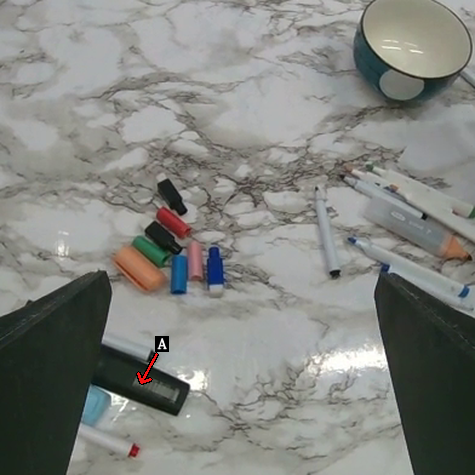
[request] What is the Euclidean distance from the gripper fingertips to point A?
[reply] Around 8.8 in, I'd say.
